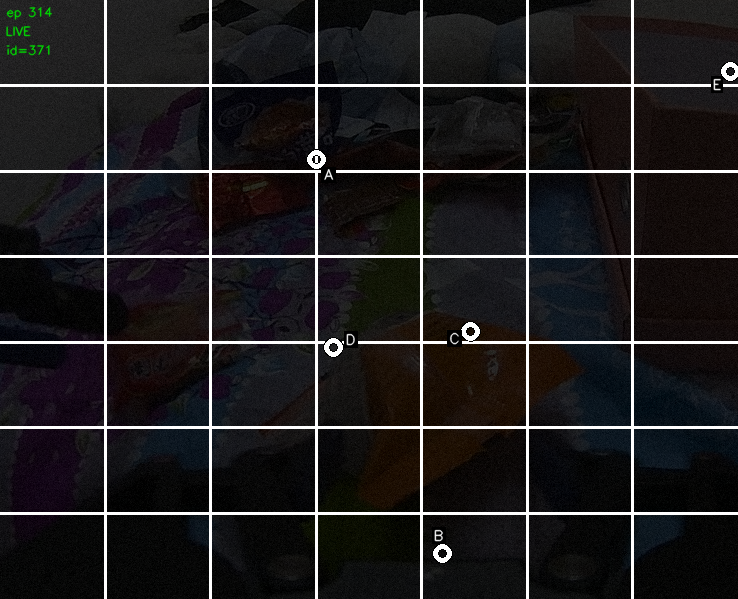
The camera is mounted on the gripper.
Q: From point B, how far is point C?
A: It comes to 0.079 m.
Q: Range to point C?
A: 0.142 m, roughly.
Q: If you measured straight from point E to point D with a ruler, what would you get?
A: Roughly 0.420 m.
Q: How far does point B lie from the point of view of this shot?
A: I'd estimate 0.148 m.
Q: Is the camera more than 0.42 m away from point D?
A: No.
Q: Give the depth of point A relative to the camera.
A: It's 0.403 m away.
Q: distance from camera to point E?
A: Its depth is about 0.307 m.
